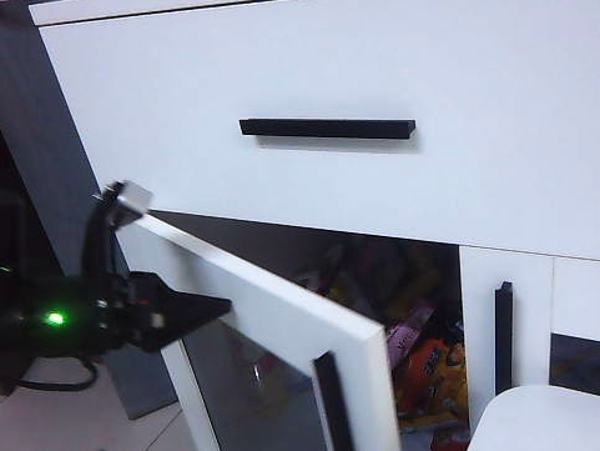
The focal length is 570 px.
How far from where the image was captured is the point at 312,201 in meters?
0.49

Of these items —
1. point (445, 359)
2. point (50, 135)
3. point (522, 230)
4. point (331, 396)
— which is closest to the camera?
point (331, 396)

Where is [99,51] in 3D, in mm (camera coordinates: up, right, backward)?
(156, -181, -530)

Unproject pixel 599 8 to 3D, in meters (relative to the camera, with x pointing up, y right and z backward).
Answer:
(0.121, 0.167, -0.315)

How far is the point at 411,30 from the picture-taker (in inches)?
14.77

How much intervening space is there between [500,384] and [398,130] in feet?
0.75

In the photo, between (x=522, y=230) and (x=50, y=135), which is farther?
(x=50, y=135)

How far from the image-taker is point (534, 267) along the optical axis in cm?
40.9

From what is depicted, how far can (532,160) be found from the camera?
374mm

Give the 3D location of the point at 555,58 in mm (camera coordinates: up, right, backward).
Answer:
(100, 153, -338)

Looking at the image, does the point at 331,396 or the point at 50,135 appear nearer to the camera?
the point at 331,396

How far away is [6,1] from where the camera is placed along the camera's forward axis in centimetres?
105.7

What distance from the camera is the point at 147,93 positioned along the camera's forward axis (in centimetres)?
52.5

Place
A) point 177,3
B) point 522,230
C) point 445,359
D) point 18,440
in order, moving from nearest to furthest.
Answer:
point 522,230
point 177,3
point 445,359
point 18,440

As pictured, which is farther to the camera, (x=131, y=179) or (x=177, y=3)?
(x=131, y=179)

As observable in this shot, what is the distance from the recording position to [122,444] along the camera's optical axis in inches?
61.60

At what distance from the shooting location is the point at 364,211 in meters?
0.46

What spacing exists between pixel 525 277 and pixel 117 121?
399 mm

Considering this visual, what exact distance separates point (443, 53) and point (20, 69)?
992 millimetres

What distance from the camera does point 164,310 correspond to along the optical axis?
436 millimetres

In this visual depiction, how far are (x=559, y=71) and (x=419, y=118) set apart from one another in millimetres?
95

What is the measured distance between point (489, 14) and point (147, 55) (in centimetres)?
29.2

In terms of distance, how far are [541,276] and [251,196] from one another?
0.26 meters
